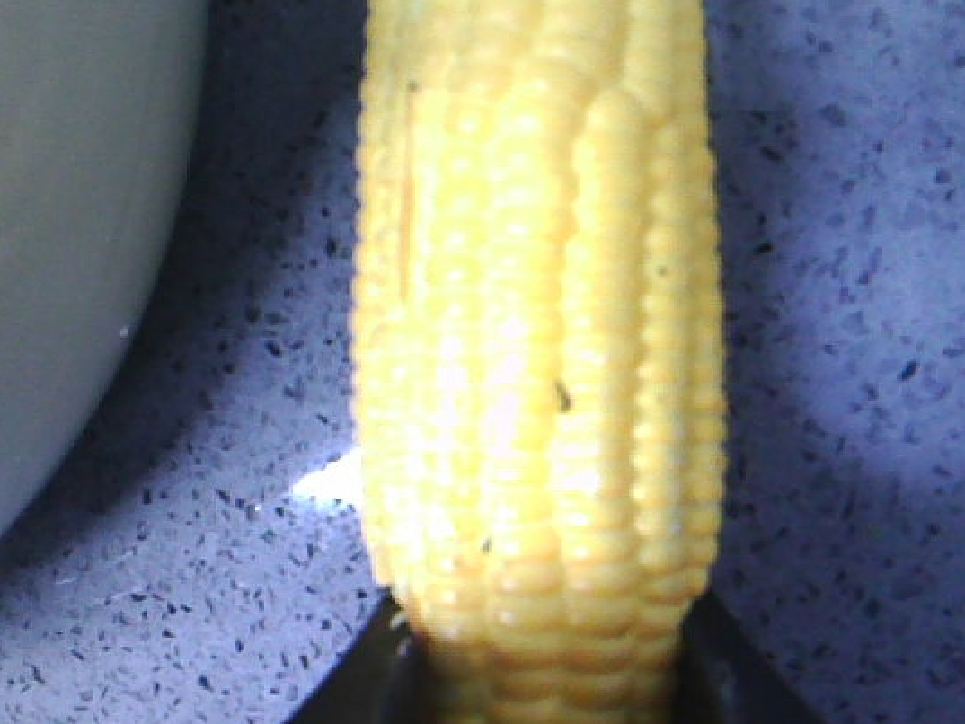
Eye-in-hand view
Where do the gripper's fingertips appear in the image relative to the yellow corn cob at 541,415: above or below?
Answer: Below.
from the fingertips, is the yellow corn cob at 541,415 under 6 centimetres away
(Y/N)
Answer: Y.
